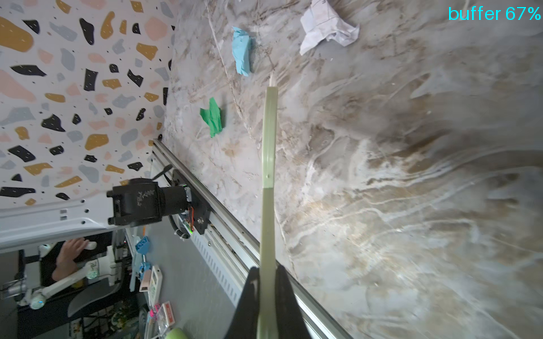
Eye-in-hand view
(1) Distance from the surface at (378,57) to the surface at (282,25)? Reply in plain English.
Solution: It's about 153 mm.
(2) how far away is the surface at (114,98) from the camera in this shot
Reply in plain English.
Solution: Looks like 560 mm.
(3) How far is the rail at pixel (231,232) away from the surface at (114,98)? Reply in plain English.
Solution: Approximately 527 mm.
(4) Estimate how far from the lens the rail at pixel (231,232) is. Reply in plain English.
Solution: Approximately 369 mm.
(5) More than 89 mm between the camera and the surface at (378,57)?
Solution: yes
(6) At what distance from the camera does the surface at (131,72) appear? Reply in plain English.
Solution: About 562 mm from the camera.
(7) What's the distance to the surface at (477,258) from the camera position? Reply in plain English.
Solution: 147 mm from the camera.
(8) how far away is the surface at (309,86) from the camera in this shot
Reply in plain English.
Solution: About 247 mm.
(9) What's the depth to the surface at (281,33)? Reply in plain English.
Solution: 279 mm.
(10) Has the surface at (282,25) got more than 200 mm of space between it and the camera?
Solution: yes
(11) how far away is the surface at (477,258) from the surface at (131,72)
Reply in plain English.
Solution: My estimate is 776 mm.
